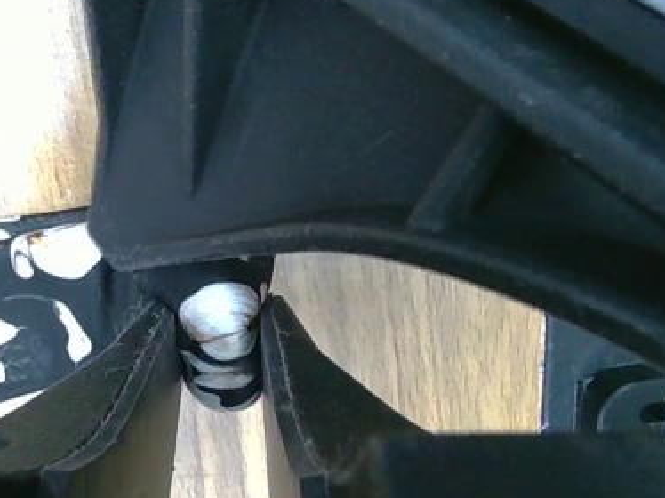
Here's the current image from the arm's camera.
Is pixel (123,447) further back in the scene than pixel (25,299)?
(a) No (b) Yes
(a)

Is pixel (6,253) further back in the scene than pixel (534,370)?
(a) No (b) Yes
(a)

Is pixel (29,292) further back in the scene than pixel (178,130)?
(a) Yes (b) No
(a)

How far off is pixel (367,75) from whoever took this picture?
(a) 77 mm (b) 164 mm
(a)

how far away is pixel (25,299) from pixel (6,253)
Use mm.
12 mm.

